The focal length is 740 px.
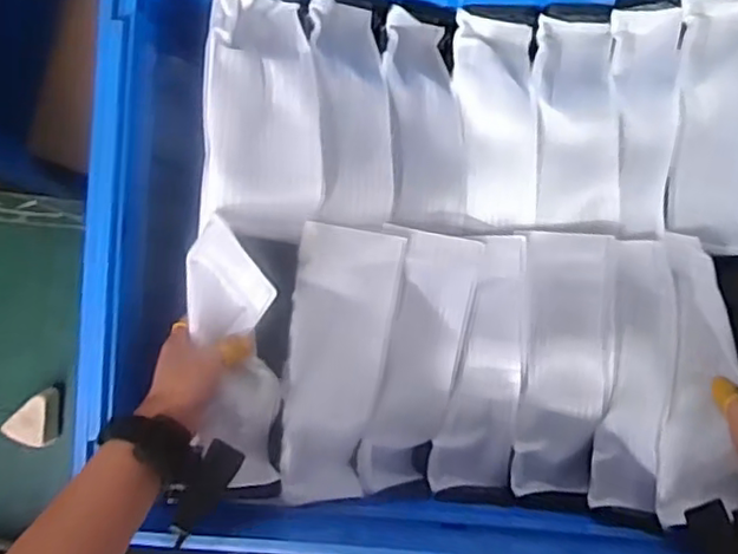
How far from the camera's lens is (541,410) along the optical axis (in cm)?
71.3

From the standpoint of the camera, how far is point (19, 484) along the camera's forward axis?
28.64 inches

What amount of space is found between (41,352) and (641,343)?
556 mm

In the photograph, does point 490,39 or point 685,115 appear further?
point 490,39

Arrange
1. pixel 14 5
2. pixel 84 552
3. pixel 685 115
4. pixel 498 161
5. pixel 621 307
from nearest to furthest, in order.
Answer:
pixel 84 552
pixel 685 115
pixel 621 307
pixel 498 161
pixel 14 5

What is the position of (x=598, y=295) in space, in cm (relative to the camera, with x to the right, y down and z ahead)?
(21.3, 1.7, 67.8)

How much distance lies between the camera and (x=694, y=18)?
1.964 feet

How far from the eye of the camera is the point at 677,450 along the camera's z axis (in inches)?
24.06

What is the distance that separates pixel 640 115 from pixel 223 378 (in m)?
0.433

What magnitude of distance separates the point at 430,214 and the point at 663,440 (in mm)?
296

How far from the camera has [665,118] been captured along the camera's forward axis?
62.5cm

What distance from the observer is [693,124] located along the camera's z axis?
1.969 ft

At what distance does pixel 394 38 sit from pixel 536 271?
26.5 cm

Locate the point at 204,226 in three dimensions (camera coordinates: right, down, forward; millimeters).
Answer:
(-141, -44, 638)

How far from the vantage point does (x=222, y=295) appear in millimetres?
651

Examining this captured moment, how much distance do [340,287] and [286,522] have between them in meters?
0.210

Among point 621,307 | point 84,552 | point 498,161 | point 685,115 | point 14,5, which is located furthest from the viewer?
point 14,5

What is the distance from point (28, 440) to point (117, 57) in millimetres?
342

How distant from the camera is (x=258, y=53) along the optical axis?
65.8 cm

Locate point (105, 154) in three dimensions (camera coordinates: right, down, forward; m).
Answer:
(-0.214, -0.100, 0.605)

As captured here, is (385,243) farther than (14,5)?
No

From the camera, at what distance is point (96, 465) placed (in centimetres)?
52.3

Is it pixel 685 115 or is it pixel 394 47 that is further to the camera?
pixel 394 47
